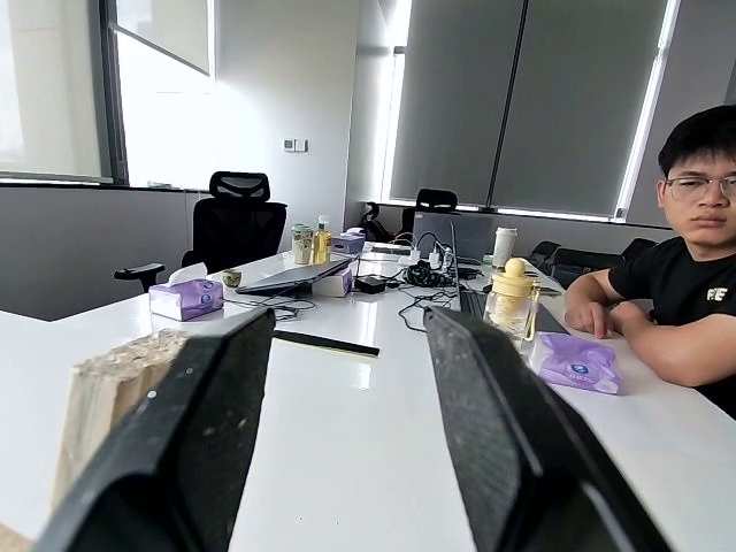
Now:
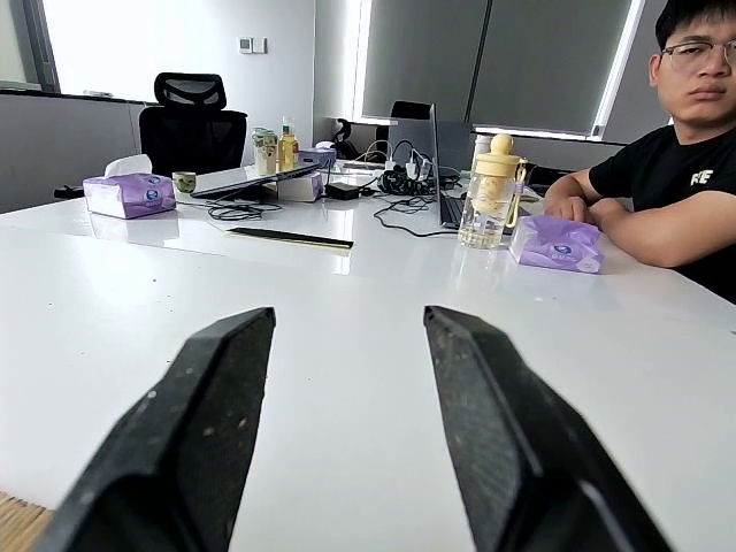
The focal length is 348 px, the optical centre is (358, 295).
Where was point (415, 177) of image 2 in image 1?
[438, 266]
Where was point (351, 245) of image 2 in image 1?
[377, 353]
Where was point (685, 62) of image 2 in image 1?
[686, 193]
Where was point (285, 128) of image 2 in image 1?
[321, 225]
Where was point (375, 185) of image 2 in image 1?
[400, 277]
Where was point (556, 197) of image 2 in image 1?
[576, 297]
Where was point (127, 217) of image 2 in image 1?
[182, 320]
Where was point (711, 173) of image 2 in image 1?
[725, 291]
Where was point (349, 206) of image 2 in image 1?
[375, 299]
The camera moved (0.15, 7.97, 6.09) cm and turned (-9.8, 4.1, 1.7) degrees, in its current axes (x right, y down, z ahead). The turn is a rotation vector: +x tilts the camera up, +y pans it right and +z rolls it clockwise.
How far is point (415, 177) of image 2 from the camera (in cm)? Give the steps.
Match in image 1: (438, 266)
Lens distortion: small
Without the rotation = (438, 266) rotated by (9.8, -4.1, -1.7) degrees = (412, 203)
Shift in y = 203 - 177 = 26 px
Pixels from centre = 203 - 295 = -92 px
Depth = (focal length * move down - pixels from centre * move ahead) / shift = (348 * 7.97 - (-92) * 6.09) / 26 = (2773.56 - (-560.28)) / 26 = 3333.84 / 26 = 128.2 cm
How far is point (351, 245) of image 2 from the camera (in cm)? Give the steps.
Match in image 1: (377, 353)
Lens distortion: small
Without the rotation = (377, 353) rotated by (9.8, -4.1, -1.7) degrees = (353, 293)
Shift in y = 293 - 245 = 48 px
Pixels from centre = 293 - 295 = -2 px
Depth = (focal length * move down - pixels from centre * move ahead) / shift = (348 * 7.97 - (-2) * 6.09) / 48 = (2773.56 - (-12.18)) / 48 = 2785.74 / 48 = 58.0 cm
